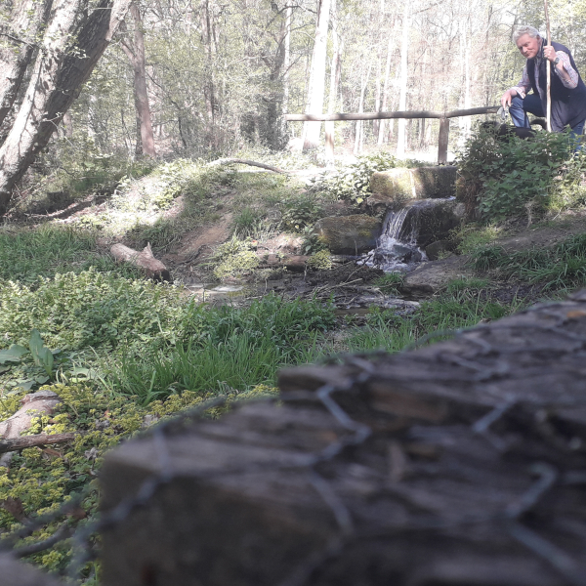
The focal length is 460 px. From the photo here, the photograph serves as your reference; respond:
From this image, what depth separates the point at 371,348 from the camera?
12.5 feet

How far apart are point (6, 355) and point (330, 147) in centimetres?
1006

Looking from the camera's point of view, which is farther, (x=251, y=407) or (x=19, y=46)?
(x=19, y=46)

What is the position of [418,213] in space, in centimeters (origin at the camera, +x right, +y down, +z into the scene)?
(234, -148, 861)

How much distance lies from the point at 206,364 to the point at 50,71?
835 centimetres

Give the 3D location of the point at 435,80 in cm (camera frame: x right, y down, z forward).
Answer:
(1082, -1618, 3519)

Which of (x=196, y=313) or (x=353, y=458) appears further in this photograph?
(x=196, y=313)

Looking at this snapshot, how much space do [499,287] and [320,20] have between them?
606 inches

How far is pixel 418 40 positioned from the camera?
3753 cm

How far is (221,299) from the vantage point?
6531 millimetres

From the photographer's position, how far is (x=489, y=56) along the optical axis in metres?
33.4

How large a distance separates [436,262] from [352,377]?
6702 mm

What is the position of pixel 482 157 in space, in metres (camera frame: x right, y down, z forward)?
(3.12, -2.22, 7.58)

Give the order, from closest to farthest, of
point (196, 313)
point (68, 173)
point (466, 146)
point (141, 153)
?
point (196, 313), point (466, 146), point (68, 173), point (141, 153)

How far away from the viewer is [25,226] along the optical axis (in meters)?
10.1

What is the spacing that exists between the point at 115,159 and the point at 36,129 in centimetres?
398

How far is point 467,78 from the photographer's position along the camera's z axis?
28750 mm

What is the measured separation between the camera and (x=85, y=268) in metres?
7.38

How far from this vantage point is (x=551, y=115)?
762cm

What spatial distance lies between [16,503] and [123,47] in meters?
19.7

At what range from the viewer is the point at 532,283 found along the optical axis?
217 inches

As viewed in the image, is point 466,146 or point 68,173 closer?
point 466,146

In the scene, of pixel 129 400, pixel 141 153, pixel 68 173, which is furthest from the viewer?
pixel 141 153
